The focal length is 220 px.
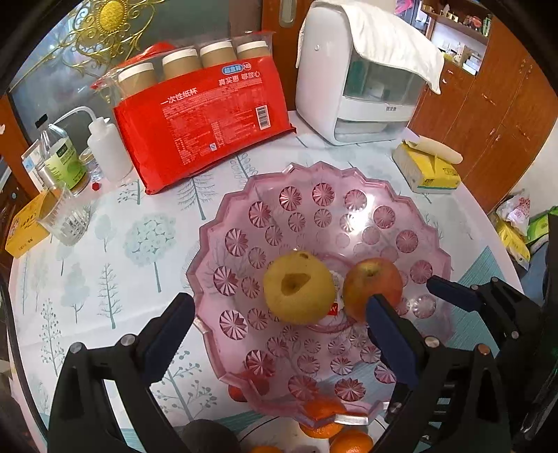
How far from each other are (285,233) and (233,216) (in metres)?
0.069

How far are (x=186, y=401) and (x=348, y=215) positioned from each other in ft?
0.974

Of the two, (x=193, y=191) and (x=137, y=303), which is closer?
(x=137, y=303)

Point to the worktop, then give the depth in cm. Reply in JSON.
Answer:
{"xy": [104, 261], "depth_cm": 23.6}

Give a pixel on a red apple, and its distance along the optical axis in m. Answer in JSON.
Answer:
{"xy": [373, 288], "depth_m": 0.185}

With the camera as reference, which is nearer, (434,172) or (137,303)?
(137,303)

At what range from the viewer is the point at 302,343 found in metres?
0.197

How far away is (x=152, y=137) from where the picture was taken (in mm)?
235

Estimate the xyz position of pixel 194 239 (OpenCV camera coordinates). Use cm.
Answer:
(-10.8, 0.5, 26.6)

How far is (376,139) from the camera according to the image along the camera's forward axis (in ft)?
1.357

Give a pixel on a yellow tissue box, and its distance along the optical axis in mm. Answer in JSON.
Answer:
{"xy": [425, 167], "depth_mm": 312}

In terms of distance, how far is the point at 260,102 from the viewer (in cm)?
30.4

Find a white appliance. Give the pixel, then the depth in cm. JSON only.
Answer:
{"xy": [362, 80], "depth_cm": 26.6}

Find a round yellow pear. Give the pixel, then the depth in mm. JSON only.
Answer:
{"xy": [298, 288], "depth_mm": 183}

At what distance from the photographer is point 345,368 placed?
17.2cm

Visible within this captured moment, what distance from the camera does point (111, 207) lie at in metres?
0.286

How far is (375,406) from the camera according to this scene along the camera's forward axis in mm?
120

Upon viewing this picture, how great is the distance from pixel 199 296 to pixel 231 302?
0.112ft

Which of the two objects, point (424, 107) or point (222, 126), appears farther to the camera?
point (424, 107)

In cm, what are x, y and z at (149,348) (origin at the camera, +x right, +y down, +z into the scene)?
(-4.9, 4.3, 6.3)

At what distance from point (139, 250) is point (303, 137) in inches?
14.12

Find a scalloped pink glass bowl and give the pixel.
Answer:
[401,209]

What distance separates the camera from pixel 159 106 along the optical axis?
21.6 centimetres
